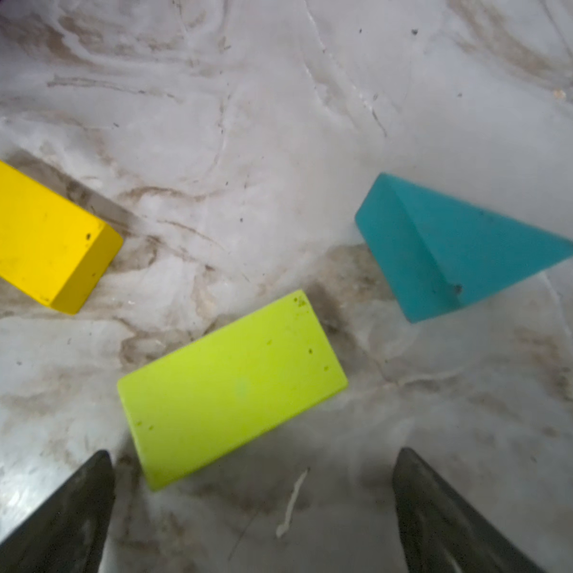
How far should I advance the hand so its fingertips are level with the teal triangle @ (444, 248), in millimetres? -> approx. 19 millimetres
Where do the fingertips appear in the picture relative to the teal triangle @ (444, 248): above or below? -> below
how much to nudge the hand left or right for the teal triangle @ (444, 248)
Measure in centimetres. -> 5.0 centimetres to the right
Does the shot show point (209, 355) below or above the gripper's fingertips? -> above
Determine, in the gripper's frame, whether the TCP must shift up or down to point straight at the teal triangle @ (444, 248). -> up
